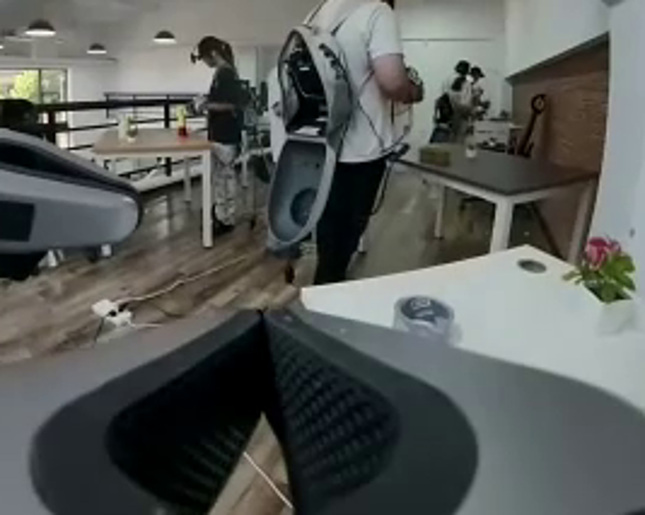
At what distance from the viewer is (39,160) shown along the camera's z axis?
166mm

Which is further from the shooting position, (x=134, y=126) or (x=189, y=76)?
(x=189, y=76)

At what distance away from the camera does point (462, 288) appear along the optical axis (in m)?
0.748

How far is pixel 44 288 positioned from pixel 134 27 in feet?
16.216

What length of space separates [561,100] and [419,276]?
8.778ft

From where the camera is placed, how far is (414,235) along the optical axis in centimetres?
305.6

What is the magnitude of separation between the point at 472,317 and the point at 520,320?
8.6cm

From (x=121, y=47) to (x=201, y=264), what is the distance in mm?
4653

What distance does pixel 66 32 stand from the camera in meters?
4.297

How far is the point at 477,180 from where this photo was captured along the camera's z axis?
5.368 ft

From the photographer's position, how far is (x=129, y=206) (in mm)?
155

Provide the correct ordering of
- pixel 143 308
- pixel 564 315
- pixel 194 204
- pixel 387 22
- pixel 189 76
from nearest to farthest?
pixel 564 315, pixel 387 22, pixel 143 308, pixel 194 204, pixel 189 76

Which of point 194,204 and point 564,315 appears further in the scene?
point 194,204

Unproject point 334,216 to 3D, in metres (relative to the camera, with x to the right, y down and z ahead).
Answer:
(0.056, -0.182, 1.669)

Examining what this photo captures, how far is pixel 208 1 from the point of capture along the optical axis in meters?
4.615

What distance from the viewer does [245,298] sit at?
83.05 inches

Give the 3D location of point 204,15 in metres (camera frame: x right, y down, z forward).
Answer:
(-1.843, -3.766, 4.689)

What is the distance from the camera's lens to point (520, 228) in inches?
124.00

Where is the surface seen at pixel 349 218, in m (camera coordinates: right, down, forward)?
(0.122, -0.171, 1.675)

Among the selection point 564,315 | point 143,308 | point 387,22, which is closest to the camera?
point 564,315

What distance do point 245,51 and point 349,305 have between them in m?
5.537

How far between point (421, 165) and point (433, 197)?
2227mm

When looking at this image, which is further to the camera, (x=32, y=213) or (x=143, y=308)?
(x=143, y=308)
